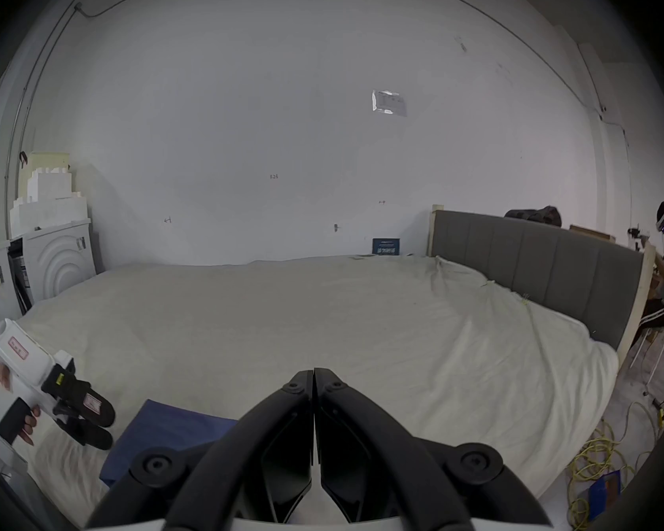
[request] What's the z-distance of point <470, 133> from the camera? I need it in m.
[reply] The camera is 1.226 meters from point <470, 133>.
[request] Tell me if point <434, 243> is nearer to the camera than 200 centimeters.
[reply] Yes.
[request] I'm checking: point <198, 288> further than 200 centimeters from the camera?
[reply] No.
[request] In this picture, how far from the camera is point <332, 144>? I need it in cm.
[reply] 111.8 centimeters or so.
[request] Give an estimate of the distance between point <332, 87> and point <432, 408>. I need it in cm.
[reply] I'd say 144.6 centimeters.
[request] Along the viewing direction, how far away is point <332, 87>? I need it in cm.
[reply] Close to 102.6 centimeters.
